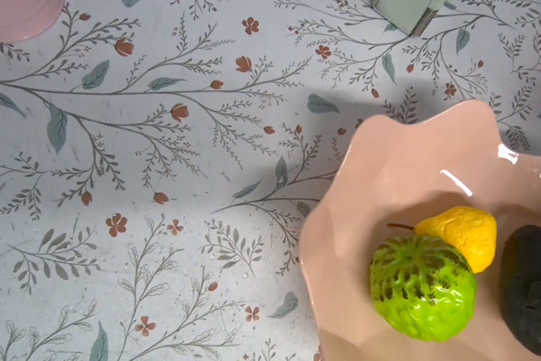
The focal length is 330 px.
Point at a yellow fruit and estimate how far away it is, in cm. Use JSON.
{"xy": [465, 227], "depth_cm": 25.0}
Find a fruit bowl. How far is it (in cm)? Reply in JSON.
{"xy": [426, 167], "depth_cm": 28.4}
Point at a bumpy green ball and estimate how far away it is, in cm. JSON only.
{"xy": [423, 281], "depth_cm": 21.9}
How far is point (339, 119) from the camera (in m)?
0.313
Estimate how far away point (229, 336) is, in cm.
26.3
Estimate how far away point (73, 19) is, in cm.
28.7
